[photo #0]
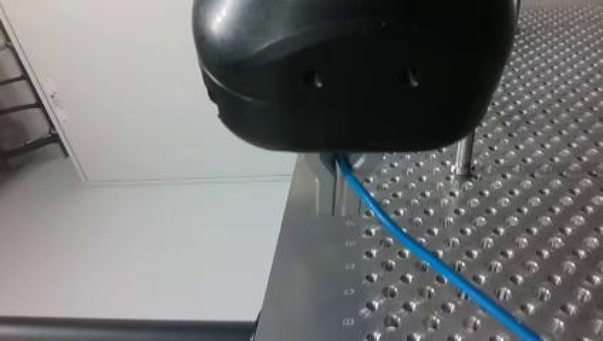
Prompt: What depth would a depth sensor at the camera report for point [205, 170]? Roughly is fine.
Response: Looking through the camera, point [205, 170] is about 1.5 metres away.

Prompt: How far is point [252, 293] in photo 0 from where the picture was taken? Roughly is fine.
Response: The distance from the camera to point [252, 293] in photo 0 is 1.1 metres.

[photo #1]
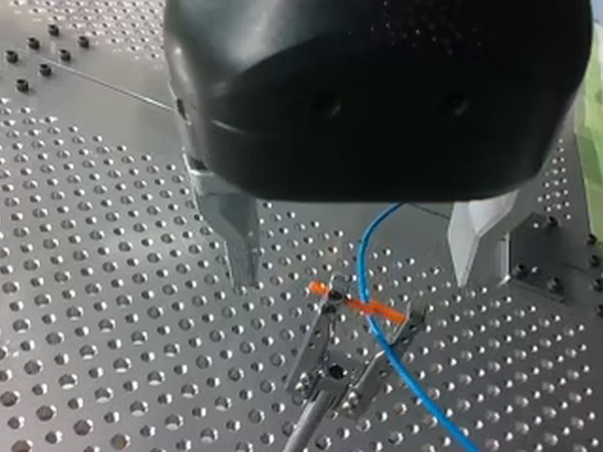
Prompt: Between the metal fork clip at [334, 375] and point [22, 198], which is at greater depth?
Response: Out of the metal fork clip at [334, 375] and point [22, 198], the one further from the camera is point [22, 198].

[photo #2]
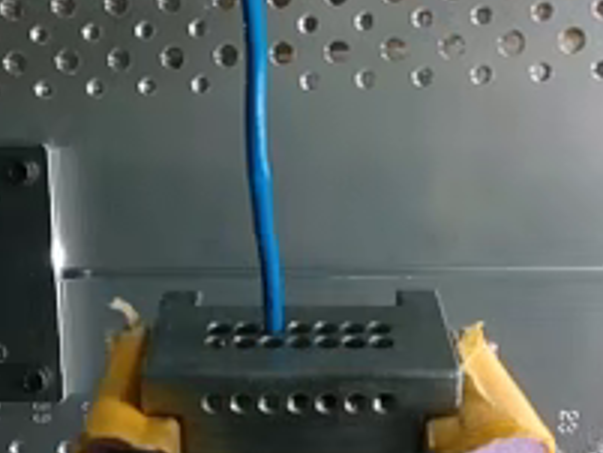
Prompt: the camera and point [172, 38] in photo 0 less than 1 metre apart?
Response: no

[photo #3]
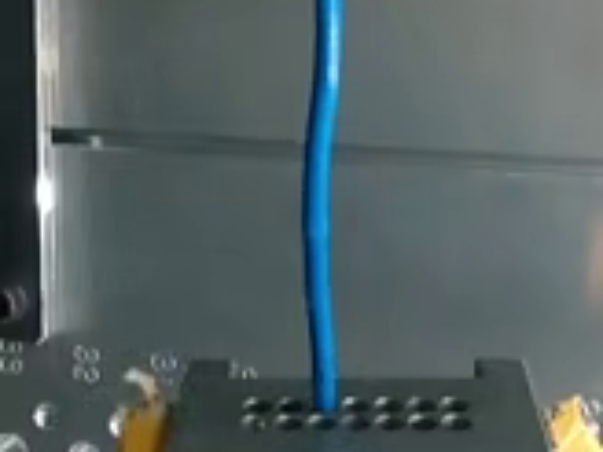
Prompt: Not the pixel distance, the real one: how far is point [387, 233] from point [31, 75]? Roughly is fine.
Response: Point [387, 233] and point [31, 75] are 0.1 metres apart.

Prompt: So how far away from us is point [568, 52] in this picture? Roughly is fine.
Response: The depth of point [568, 52] is 0.2 metres.

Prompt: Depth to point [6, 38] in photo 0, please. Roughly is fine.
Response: Point [6, 38] in photo 0 has a depth from the camera of 1.5 metres.

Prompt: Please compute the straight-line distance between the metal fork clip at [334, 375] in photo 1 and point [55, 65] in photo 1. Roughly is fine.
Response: The direct distance between the metal fork clip at [334, 375] in photo 1 and point [55, 65] in photo 1 works out to 0.4 metres.

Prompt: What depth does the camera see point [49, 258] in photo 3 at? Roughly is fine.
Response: In camera coordinates, point [49, 258] in photo 3 has a depth of 0.3 metres.

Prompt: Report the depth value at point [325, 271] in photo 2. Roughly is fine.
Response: Point [325, 271] in photo 2 is at a depth of 0.3 metres.

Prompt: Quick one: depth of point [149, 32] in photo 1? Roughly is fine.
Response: Looking through the camera, point [149, 32] in photo 1 is about 0.6 metres away.

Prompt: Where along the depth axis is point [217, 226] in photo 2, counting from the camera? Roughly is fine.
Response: Measured from the camera, point [217, 226] in photo 2 is 0.3 metres away.

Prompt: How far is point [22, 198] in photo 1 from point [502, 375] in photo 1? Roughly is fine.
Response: The distance separating point [22, 198] in photo 1 and point [502, 375] in photo 1 is roughly 0.3 metres.

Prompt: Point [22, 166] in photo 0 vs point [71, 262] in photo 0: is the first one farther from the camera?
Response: yes

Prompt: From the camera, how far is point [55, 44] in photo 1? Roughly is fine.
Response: Point [55, 44] in photo 1 has a depth from the camera of 0.5 metres.

